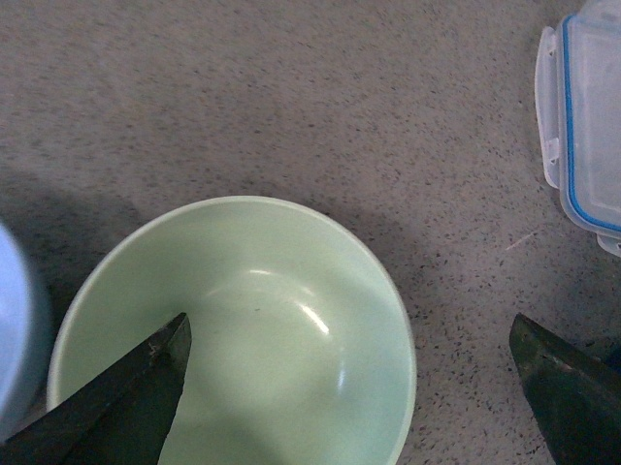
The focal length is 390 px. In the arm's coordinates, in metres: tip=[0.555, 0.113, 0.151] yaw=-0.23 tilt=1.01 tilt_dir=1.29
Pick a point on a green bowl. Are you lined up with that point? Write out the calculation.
Green bowl: at (301, 377)
Spot straight below the gripper: (309, 375)
Error right in the picture ≈ -0.003 m
Error up in the picture ≈ -0.001 m
Picture right, in the arm's axes = (cos(yaw), sin(yaw)) = (cos(-0.23), sin(-0.23)) = (0.974, -0.228)
Picture up, in the arm's axes = (-sin(yaw), cos(yaw)) = (0.228, 0.974)
Move = error right × picture right + error up × picture up = -0.003 × (0.974, -0.228) + (-0.001) × (0.228, 0.974) = (-0.003, 0.000) m
New position = tip + move = (0.555, 0.113) + (-0.003, 0.000) = (0.552, 0.113) m
Length of the move = √((-0.003)² + 0.000²) = 0.003 m
Lined up (within 0.02 m)? 0.003 < 0.02, so yes
